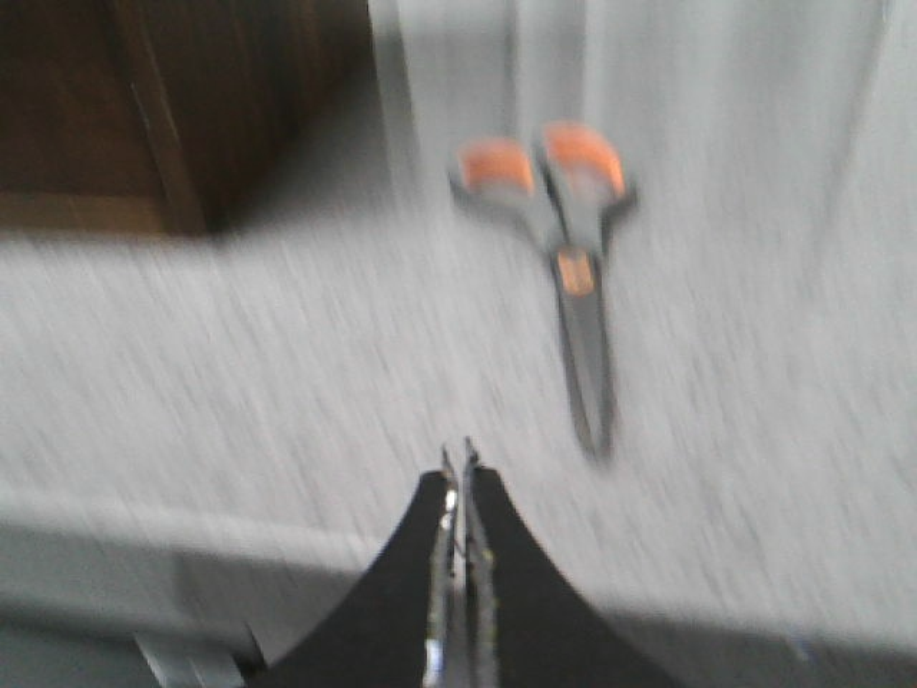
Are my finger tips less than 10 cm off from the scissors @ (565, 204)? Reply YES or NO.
NO
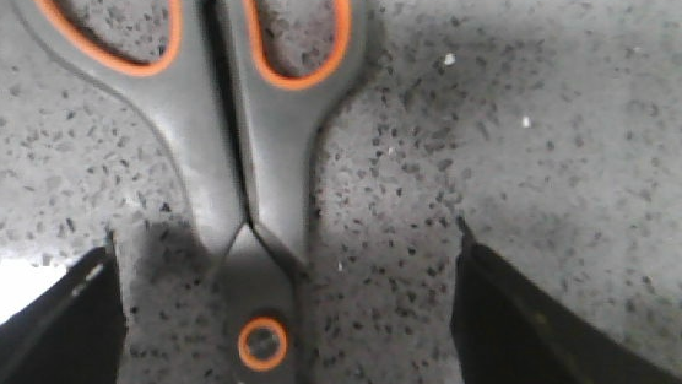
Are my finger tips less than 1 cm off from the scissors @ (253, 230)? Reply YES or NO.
NO
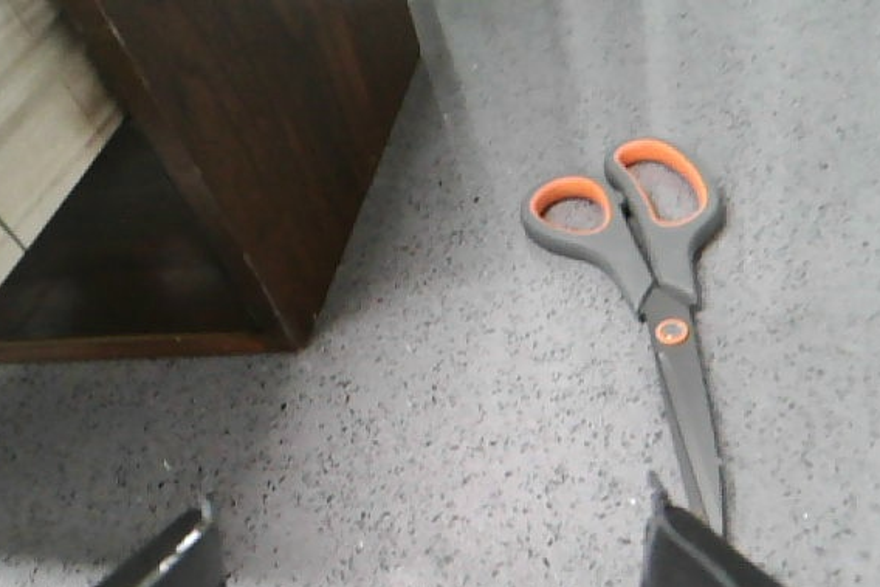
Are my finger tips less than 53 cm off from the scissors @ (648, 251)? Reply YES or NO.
YES
